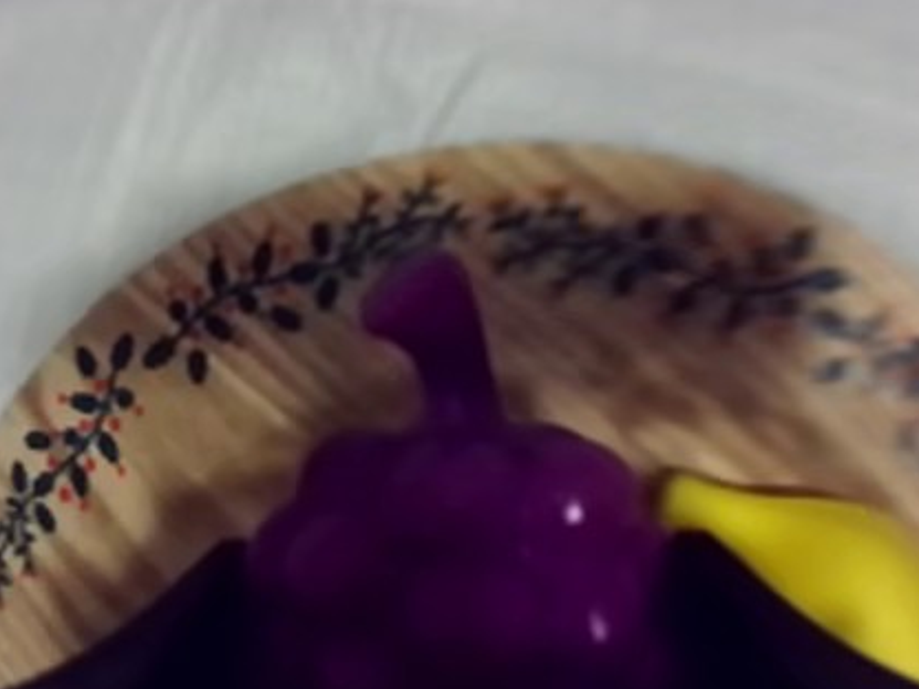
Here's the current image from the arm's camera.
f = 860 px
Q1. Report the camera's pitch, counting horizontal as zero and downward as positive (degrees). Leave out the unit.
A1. 80

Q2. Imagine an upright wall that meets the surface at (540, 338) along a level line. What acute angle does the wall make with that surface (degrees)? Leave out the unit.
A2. 88

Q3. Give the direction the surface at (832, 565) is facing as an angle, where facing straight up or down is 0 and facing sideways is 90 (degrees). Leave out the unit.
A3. 25

